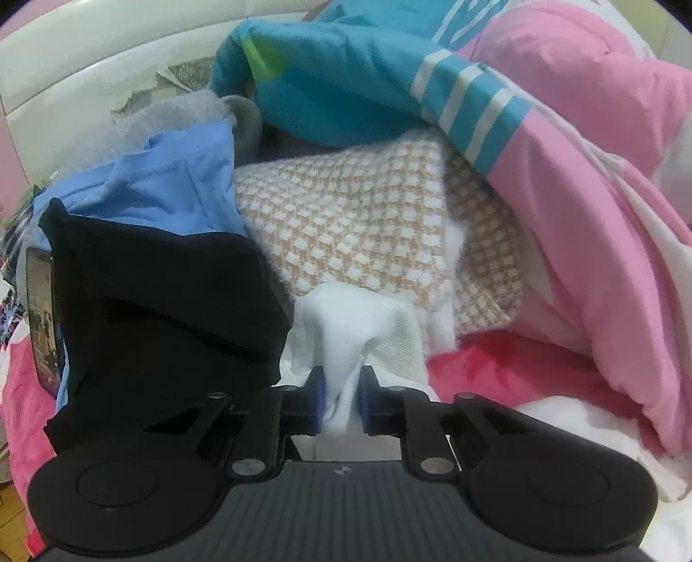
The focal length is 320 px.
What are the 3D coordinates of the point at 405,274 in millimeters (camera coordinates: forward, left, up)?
(190, -37, 14)

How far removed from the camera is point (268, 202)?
0.229 meters

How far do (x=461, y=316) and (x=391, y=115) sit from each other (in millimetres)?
179

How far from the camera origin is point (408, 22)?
305mm

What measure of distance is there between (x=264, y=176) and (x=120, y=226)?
0.126m

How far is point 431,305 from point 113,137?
0.327m

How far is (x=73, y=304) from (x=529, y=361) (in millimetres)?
422

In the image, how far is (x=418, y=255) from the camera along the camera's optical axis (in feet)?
0.626

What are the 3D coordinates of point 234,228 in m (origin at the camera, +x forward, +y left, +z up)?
(0.236, 0.083, 0.053)

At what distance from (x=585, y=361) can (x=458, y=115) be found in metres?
0.288

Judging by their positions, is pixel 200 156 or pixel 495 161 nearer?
pixel 495 161

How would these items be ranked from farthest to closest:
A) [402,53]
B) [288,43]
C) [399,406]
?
[288,43]
[402,53]
[399,406]

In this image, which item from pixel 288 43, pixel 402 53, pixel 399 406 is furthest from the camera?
pixel 288 43

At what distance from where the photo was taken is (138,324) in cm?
18.8

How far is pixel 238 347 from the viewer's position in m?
0.186

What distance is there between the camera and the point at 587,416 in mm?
247

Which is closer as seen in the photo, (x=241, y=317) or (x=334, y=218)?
(x=241, y=317)

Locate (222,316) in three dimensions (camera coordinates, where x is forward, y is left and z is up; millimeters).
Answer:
(186, 72, -11)

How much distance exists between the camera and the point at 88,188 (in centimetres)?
20.4

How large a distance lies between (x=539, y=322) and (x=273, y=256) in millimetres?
254

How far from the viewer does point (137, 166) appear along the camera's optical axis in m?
0.217

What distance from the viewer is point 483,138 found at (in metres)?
0.183
